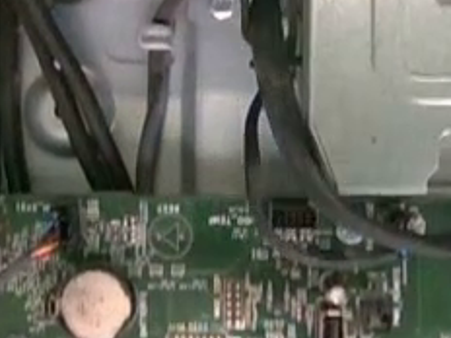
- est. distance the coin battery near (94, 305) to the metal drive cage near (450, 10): 0.130 m
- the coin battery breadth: 0.020 m
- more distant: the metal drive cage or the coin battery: The coin battery
